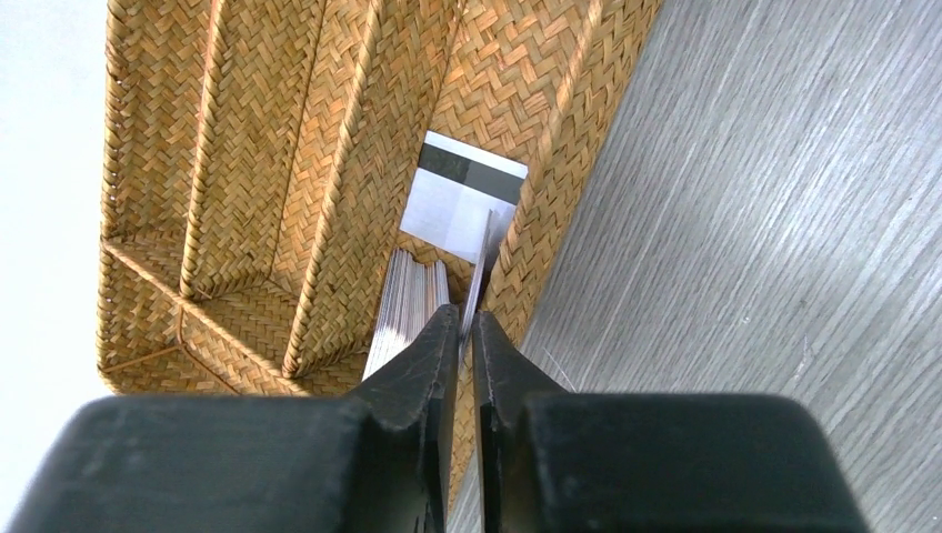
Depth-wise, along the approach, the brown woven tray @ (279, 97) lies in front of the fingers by 15.1 cm.
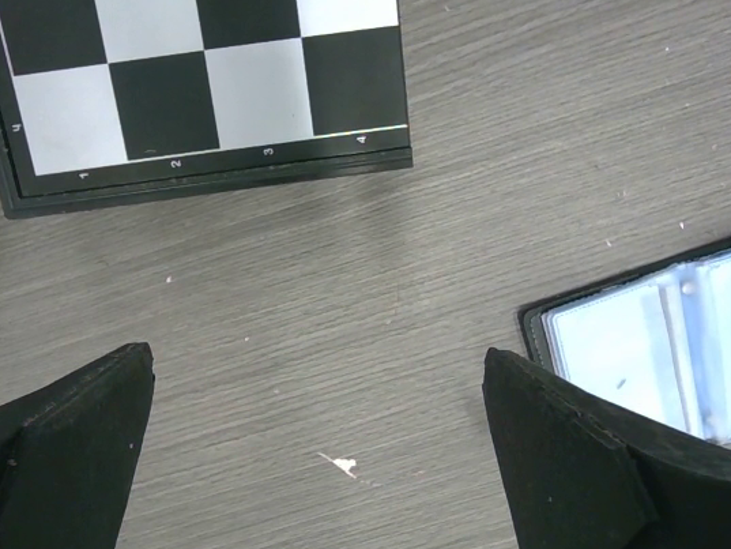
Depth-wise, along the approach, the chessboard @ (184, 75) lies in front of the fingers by 11.5 cm.
